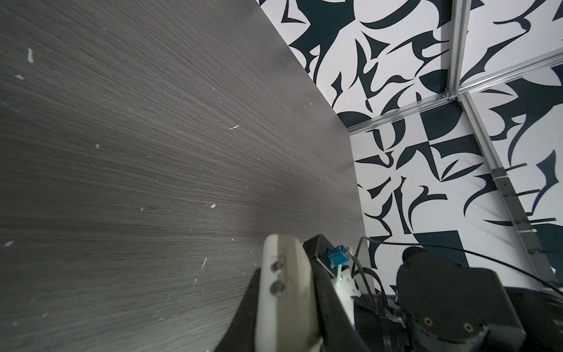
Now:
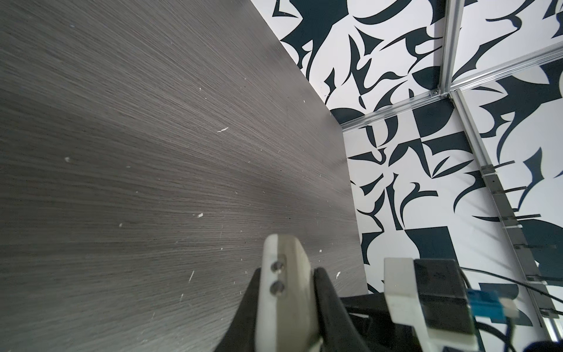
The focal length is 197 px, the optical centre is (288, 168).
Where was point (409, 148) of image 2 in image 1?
[417, 151]
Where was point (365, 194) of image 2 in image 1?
[372, 197]
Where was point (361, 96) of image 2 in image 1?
[368, 99]
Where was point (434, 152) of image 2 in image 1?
[442, 155]
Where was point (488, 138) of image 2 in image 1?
[499, 140]
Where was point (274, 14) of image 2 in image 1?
[283, 20]
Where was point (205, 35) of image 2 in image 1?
[219, 39]
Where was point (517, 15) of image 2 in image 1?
[526, 17]
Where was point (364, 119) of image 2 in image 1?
[371, 122]
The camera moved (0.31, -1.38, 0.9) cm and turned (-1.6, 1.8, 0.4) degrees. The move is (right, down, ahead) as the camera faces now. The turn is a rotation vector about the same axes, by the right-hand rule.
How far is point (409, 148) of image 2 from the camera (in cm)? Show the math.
In image 1: (417, 151)
Lens distortion: small
Corrected for the turn = (417, 151) rotated by (1.6, -1.8, -0.4) degrees = (409, 145)
Disparity in y = 145 - 148 = -3 px, too small to triangulate
Estimated depth ~ 81.5 cm
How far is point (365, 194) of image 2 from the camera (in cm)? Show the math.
In image 1: (372, 197)
Lens distortion: small
Corrected for the turn = (372, 197) rotated by (1.6, -1.8, -0.4) degrees = (365, 191)
Disparity in y = 191 - 194 = -3 px, too small to triangulate
Estimated depth ~ 86.1 cm
